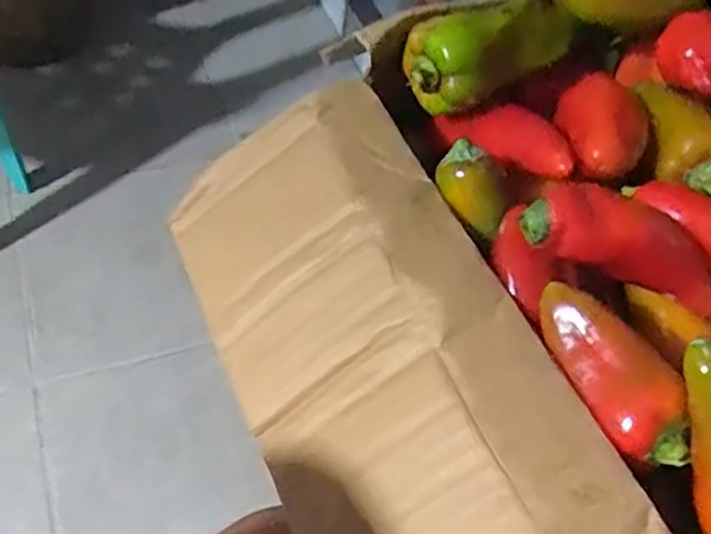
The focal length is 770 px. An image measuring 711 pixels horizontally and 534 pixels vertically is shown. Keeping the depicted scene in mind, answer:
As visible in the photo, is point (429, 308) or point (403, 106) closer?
point (429, 308)

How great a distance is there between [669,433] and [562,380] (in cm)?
3.9

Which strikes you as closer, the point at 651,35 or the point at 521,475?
the point at 521,475

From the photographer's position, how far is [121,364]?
112.5cm

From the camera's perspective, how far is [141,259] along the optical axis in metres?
1.209

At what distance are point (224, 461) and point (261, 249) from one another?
74.4 cm

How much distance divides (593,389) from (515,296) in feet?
0.168

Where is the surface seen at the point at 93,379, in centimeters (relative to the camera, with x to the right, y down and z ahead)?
(-38.1, 16.3, 111.2)

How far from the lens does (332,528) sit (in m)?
0.287

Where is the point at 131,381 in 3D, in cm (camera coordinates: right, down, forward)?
(-32.6, 16.6, 111.4)

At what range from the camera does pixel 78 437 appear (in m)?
1.058

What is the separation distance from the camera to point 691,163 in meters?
0.361

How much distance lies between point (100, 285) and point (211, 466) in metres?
0.345

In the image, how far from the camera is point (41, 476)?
3.353 ft

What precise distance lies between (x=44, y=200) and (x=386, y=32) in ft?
3.737

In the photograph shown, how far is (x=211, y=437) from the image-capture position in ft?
3.447

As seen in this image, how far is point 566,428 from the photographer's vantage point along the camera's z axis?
263 millimetres

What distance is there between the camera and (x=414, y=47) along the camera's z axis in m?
0.375

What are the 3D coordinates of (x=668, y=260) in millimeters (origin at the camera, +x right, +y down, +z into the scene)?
(125, -2, 306)

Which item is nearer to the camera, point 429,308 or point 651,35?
point 429,308

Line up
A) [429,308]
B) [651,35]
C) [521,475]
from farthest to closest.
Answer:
1. [651,35]
2. [429,308]
3. [521,475]

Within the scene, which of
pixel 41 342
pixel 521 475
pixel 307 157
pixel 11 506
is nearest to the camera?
pixel 521 475

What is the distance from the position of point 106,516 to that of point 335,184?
0.817 meters
